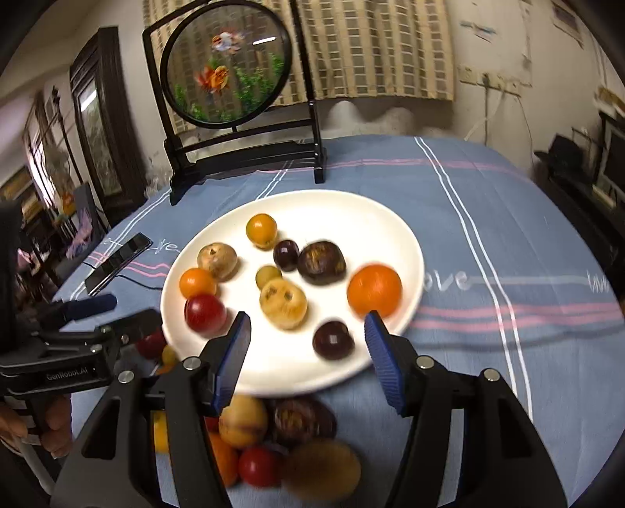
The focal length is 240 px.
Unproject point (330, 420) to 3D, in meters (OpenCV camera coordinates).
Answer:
(0.013, 0.101, 0.122)

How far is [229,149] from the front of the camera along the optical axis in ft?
3.76

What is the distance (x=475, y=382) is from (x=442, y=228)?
0.22m

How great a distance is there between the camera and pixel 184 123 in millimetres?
1039

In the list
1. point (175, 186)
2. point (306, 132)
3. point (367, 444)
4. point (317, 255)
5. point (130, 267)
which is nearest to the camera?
point (367, 444)

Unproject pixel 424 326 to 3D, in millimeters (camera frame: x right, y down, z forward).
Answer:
(92, 57, 171)

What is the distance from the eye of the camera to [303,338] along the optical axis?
0.603 feet

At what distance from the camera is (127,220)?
0.44 meters

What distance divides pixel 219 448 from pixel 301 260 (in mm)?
170

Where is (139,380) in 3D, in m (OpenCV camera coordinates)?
(-0.060, 0.044, 0.060)

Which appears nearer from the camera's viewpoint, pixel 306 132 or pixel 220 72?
pixel 220 72

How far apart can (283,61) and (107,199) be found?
1793 mm

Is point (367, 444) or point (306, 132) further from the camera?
point (306, 132)

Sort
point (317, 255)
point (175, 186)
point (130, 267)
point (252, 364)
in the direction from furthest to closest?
point (175, 186)
point (130, 267)
point (317, 255)
point (252, 364)

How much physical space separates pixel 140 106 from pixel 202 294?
63.70 inches

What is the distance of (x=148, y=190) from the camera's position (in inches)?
44.66

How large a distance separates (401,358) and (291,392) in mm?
77

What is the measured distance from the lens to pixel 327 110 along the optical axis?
0.93m

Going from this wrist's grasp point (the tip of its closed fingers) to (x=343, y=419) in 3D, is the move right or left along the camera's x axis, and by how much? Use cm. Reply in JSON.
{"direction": "right", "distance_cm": 2.2}

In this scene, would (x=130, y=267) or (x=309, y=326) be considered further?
(x=130, y=267)

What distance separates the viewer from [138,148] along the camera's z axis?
1222 millimetres

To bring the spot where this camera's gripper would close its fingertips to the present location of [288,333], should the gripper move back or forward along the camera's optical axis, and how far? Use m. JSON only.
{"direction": "forward", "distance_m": 0.060}

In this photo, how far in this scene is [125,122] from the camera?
1.00 metres

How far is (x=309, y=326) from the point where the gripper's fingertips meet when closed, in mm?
66

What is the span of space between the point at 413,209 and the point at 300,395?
256mm

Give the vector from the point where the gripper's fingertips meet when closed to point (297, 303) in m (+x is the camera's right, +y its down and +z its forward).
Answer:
(-0.010, -0.001, 0.049)

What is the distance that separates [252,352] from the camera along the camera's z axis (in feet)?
0.59
